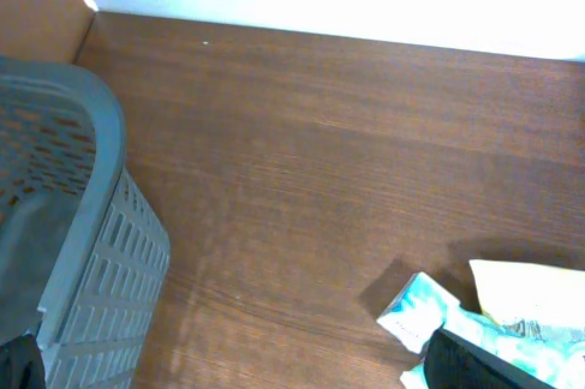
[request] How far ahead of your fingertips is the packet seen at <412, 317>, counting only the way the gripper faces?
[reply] ~10.0 inches.
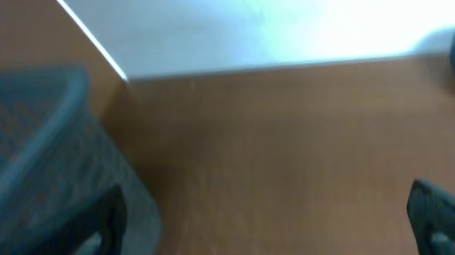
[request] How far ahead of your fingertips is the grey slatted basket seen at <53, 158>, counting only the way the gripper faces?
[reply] ~4.7 inches.
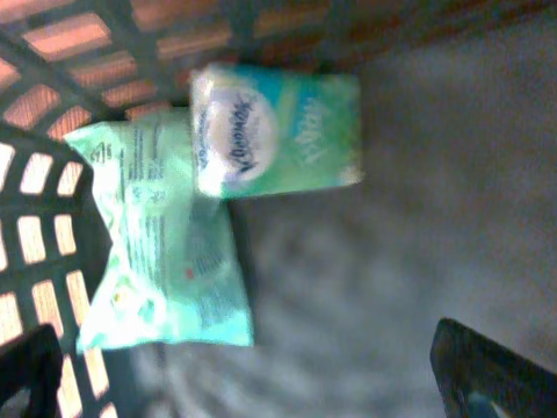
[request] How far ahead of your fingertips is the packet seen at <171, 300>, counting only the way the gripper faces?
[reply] ~2.4 inches.
